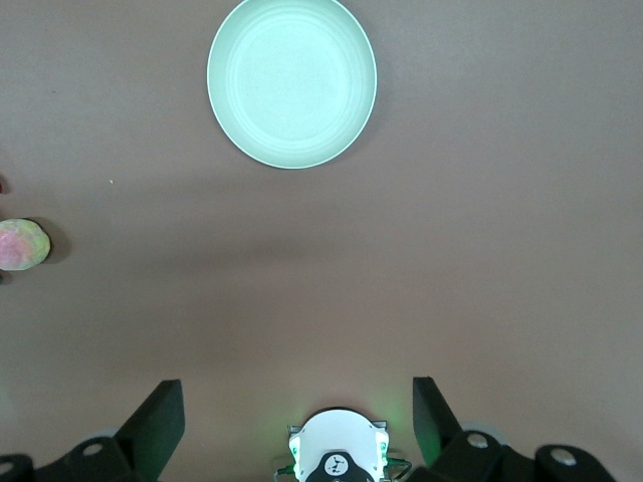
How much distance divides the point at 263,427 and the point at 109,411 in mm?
294

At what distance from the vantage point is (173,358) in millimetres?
686

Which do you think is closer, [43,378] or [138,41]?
[138,41]

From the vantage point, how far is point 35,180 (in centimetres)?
58.3

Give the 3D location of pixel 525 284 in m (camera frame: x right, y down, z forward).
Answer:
(0.326, 0.068, 0.625)

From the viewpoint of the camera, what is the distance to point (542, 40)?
1.663 ft

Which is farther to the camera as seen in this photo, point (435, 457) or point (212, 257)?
point (212, 257)

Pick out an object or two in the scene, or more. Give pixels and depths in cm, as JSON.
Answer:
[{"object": "green plate", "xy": [292, 80], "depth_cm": 52.6}]

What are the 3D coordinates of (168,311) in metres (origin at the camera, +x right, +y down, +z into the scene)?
(-0.263, 0.117, 0.654)

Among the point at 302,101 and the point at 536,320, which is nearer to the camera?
the point at 302,101

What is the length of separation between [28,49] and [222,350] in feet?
1.728

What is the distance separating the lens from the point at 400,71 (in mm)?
523

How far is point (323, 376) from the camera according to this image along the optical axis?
2.268ft

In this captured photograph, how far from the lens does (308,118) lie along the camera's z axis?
0.541m

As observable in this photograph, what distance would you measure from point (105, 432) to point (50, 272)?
0.337 m

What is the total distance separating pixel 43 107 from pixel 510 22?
0.651 meters

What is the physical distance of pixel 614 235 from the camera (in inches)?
23.37

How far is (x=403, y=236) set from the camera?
601mm
